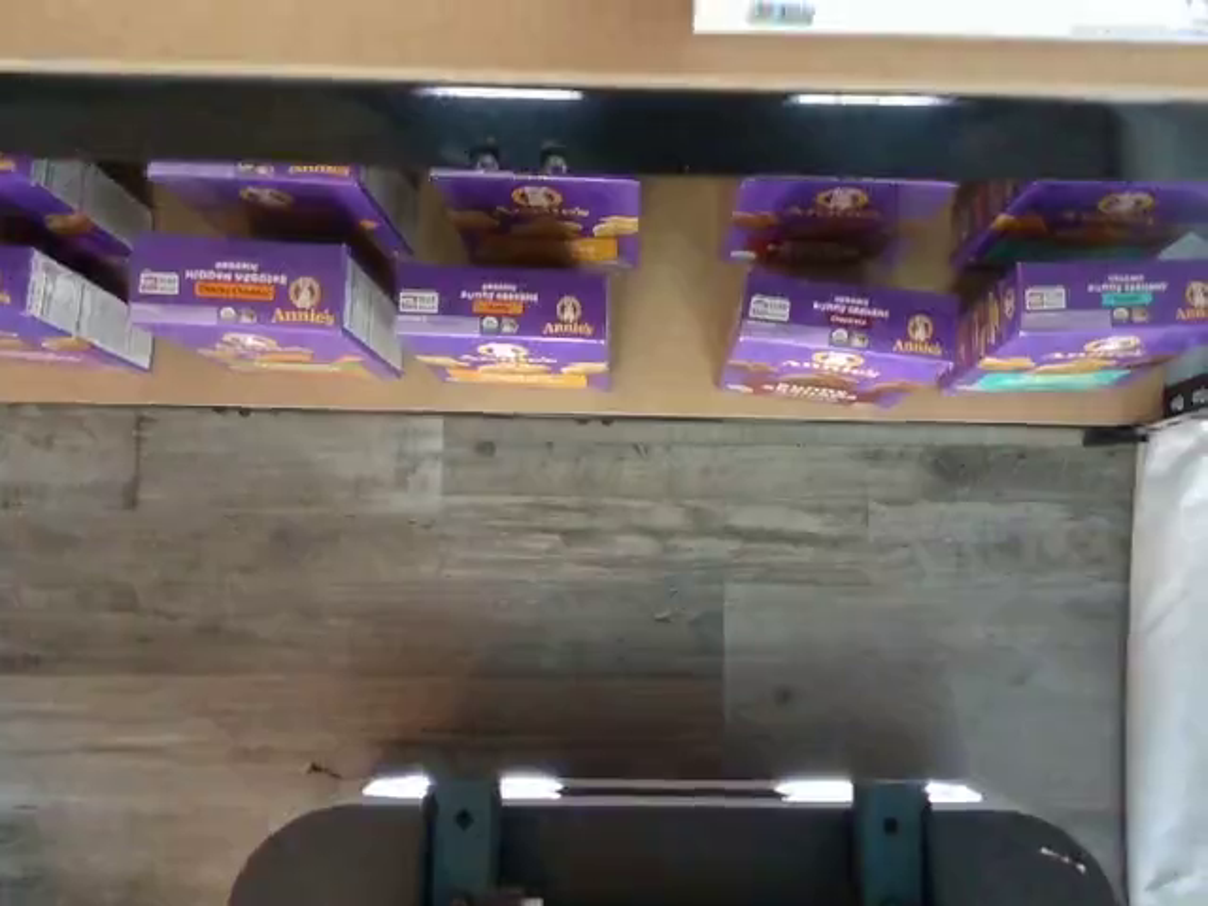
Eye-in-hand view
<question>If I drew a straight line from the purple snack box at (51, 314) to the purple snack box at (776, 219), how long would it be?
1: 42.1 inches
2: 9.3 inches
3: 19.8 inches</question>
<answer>3</answer>
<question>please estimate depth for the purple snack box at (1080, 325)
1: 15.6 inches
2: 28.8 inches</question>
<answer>2</answer>
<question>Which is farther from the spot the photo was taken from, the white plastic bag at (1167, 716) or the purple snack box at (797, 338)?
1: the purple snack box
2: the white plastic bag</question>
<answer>2</answer>
